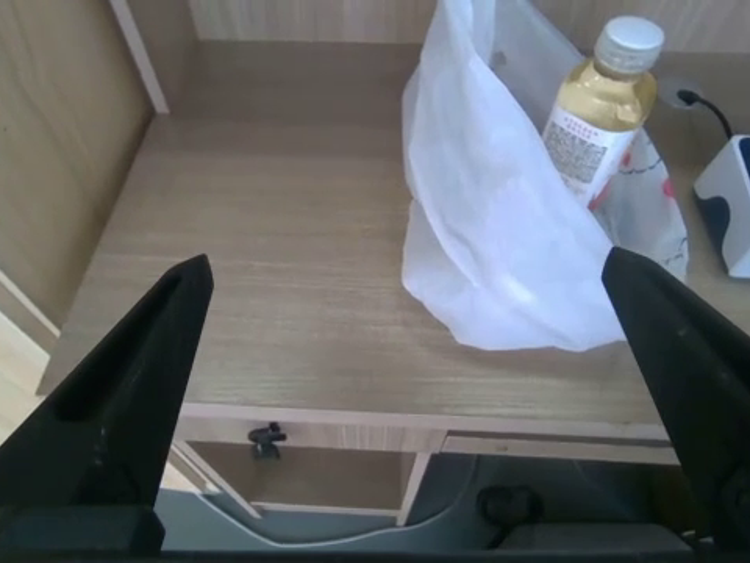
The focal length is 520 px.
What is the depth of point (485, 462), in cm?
103.4
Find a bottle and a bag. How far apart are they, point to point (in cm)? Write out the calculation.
Bottle: pixel (605, 96), depth ~ 34.5 cm
Bag: pixel (508, 244), depth ~ 35.1 cm
Gap across the image ~ 11.8 cm
Depth gap = 35.1 - 34.5 = 0.6 cm
Distance = sqrt(gap across the image**2 + depth gap**2) = sqrt(11.8**2 + 0.6**2) = 11.8 cm
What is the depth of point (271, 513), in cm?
98.7
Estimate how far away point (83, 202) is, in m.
0.471
